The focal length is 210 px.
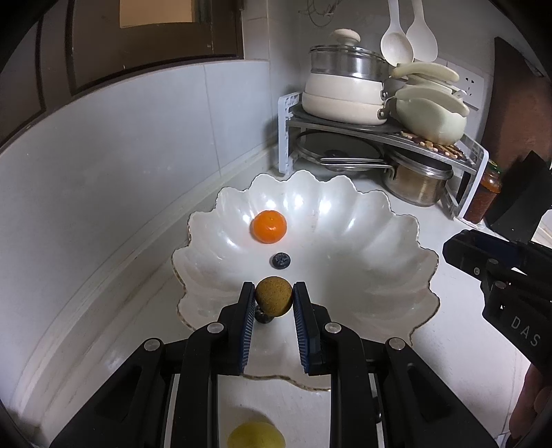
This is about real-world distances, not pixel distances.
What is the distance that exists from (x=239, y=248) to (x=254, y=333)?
118 mm

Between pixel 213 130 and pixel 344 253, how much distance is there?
26.8 cm

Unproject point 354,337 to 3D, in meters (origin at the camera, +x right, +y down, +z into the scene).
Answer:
(0.030, 0.039, 0.069)

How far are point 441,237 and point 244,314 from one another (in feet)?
1.241

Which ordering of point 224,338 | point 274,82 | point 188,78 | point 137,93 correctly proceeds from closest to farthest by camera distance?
1. point 224,338
2. point 137,93
3. point 188,78
4. point 274,82

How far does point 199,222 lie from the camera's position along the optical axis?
239mm

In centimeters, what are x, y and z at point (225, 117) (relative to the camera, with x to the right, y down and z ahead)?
(-7.9, -19.0, 30.4)

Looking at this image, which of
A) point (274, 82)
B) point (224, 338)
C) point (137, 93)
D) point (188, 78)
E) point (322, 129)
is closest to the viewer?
point (224, 338)

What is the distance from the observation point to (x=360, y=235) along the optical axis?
281mm

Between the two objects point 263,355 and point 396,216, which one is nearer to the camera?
point 263,355

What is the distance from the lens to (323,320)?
83mm

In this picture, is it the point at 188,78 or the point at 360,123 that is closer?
the point at 188,78

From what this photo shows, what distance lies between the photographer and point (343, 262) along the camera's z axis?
262 mm

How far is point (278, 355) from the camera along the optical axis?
0.169 meters

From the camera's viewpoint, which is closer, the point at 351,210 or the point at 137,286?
the point at 137,286

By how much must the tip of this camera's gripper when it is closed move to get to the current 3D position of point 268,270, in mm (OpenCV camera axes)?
(-6, 10, 125)

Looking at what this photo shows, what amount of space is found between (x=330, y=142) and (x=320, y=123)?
0.603 ft

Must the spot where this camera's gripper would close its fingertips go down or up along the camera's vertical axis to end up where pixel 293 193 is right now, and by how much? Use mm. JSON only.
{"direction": "up", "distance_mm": 93}

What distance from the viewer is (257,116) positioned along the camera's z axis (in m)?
0.375

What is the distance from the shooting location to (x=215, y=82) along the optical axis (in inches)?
9.93

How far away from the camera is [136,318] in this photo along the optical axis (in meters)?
0.211

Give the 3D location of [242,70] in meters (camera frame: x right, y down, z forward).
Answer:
(-0.054, -0.281, 0.284)

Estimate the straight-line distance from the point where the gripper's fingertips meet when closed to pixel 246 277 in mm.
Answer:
123

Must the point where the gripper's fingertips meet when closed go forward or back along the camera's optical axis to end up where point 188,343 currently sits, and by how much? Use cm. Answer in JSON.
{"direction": "back", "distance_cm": 6.5}

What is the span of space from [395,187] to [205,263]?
372 mm

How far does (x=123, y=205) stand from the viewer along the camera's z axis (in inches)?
8.11

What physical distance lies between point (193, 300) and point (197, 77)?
28.2 cm
